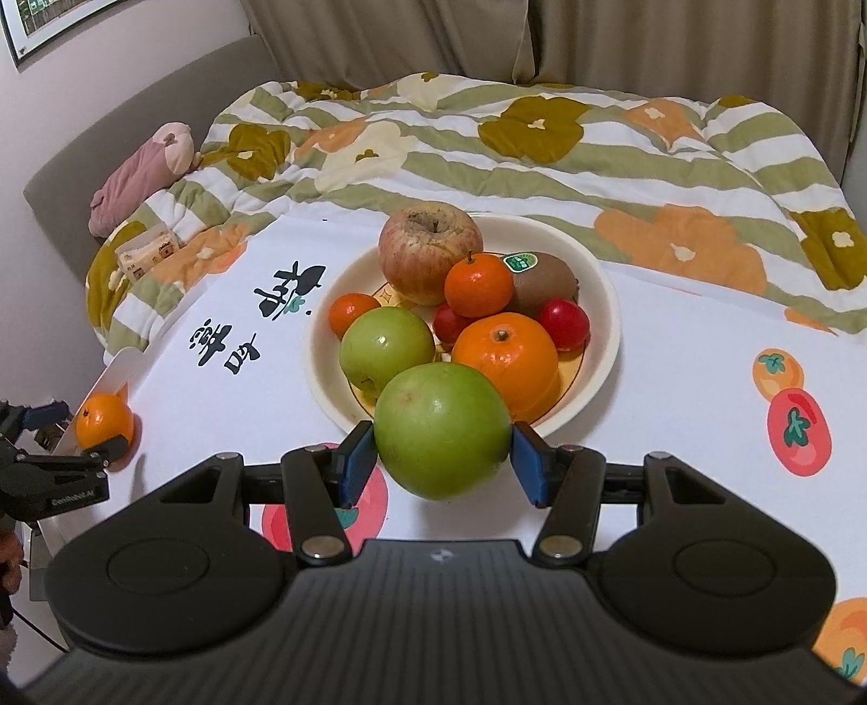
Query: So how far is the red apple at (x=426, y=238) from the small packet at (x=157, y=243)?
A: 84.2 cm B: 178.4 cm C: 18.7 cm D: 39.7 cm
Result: A: 84.2 cm
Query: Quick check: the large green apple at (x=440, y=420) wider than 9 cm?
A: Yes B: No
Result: B: No
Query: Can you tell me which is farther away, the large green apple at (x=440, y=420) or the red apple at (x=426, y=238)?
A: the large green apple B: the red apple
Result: B: the red apple
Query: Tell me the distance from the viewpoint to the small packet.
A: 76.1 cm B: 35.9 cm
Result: A: 76.1 cm
